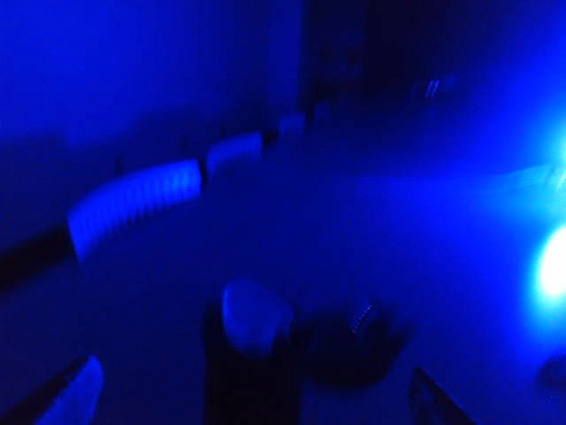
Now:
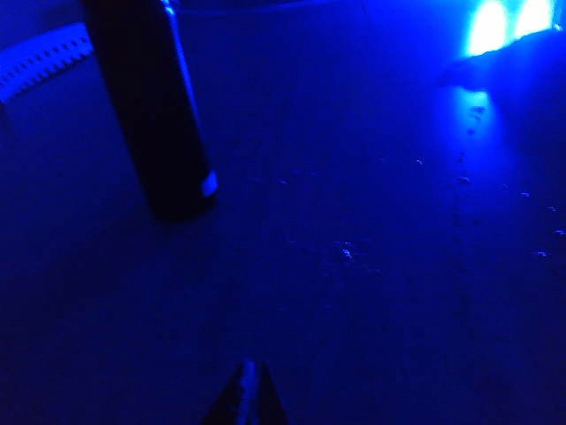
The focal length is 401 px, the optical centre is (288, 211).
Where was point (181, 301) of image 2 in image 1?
out of view
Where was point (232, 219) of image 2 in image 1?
out of view
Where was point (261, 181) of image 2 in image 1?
out of view
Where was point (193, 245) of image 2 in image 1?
out of view
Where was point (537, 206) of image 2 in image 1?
out of view
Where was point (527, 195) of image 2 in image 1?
out of view
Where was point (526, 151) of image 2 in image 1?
out of view
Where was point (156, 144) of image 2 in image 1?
out of view
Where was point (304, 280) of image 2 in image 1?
out of view
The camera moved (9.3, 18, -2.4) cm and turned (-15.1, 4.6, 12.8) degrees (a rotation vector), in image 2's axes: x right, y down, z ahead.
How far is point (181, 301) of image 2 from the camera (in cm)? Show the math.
Match in image 1: out of view, so can't triangulate
Depth ≈ 28.7 cm
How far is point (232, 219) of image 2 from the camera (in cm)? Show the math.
Match in image 1: out of view, so can't triangulate
Depth ≈ 36.3 cm
